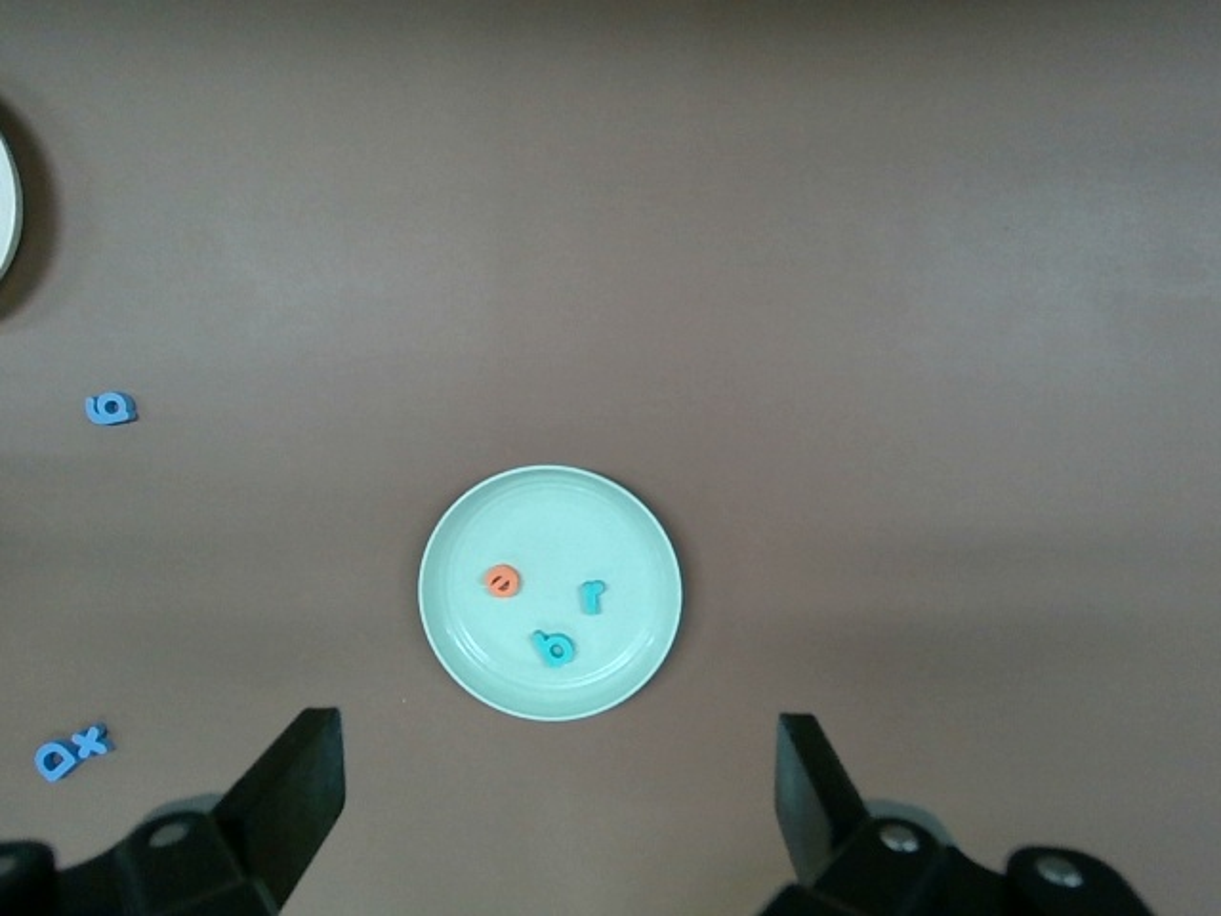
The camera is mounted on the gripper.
Before I pick it up, is the blue plate at column 561, row 649 wider than 0.3 meters? nope
